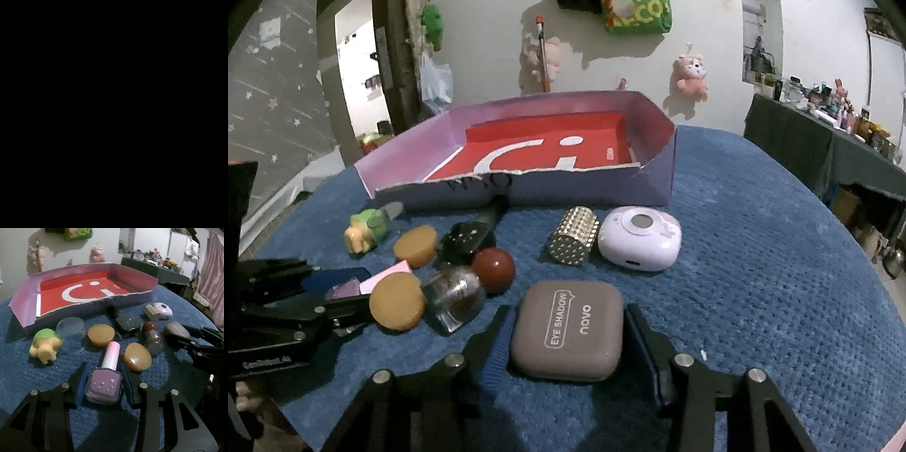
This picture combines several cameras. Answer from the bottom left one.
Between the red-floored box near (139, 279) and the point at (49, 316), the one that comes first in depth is the point at (49, 316).
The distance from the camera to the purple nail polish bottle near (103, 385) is 0.094 m.
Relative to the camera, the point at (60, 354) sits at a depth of 0.133 m.
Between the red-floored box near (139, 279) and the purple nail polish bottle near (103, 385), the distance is 0.302 m.
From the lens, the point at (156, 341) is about 0.134 m away.
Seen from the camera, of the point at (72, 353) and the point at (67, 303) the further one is the point at (67, 303).
